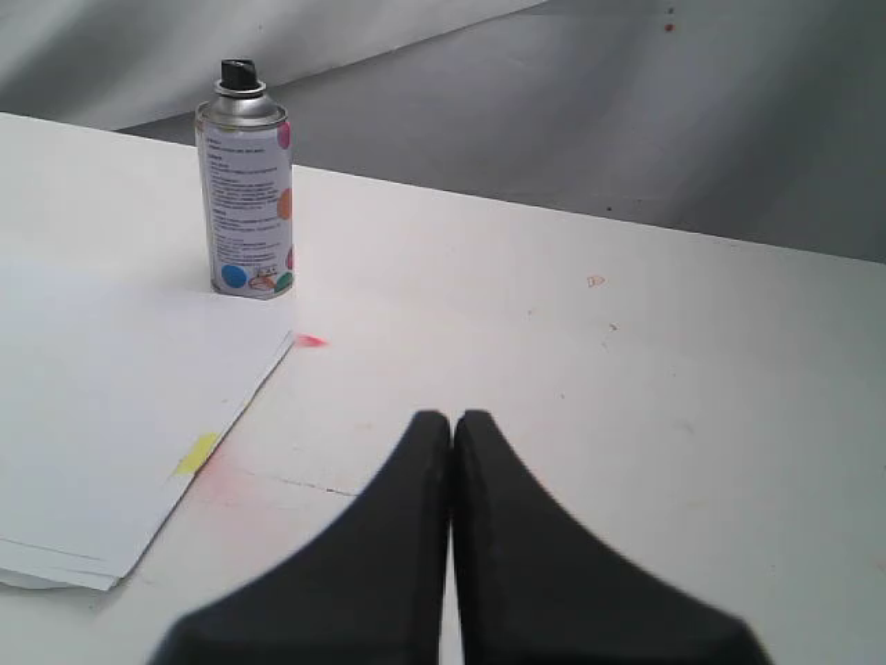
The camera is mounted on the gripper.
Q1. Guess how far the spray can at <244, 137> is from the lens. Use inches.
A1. 17.0 inches.

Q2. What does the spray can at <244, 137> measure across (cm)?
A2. 5.7 centimeters.

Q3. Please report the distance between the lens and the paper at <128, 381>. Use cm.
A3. 41.1 centimeters.

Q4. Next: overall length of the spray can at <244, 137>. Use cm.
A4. 16.0 centimeters.

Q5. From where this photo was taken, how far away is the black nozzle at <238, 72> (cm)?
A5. 43.1 centimeters.

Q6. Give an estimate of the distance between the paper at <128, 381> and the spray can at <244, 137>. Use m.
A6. 0.165 meters.

